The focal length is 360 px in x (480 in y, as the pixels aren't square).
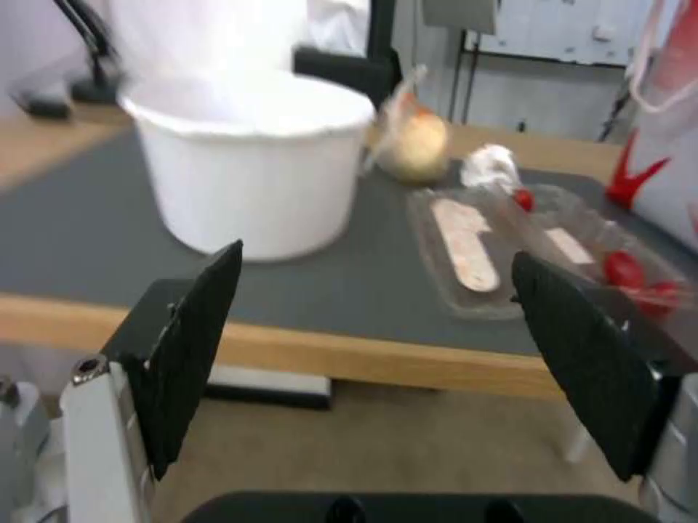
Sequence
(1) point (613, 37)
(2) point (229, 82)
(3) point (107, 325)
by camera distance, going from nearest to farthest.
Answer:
1. (3) point (107, 325)
2. (2) point (229, 82)
3. (1) point (613, 37)

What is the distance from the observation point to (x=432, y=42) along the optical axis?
10.474ft

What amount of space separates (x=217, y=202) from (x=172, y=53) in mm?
719

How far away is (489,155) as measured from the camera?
529 mm

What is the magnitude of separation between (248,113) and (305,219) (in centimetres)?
18.7

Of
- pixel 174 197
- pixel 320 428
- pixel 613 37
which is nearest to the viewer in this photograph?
pixel 174 197

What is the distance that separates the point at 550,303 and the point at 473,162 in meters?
0.450

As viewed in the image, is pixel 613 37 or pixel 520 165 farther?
pixel 613 37

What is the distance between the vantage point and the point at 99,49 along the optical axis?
0.651m

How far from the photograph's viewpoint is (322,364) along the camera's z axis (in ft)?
0.822

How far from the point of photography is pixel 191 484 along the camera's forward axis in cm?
101.1

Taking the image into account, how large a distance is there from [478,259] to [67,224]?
0.379 metres

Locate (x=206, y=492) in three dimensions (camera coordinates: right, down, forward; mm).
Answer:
(-402, 498, 998)

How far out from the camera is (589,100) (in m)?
3.456

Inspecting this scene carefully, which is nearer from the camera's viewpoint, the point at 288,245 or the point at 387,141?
the point at 288,245

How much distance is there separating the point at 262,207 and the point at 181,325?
198 mm

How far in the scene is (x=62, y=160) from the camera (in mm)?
425

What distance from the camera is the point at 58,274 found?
0.266 metres

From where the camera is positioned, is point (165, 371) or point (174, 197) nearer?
point (165, 371)

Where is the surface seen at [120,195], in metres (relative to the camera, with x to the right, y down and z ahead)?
(-0.240, -0.051, 0.370)

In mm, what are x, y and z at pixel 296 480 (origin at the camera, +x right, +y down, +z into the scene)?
(-156, 497, 1059)

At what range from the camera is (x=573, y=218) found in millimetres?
406

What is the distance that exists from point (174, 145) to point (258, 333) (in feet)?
0.387
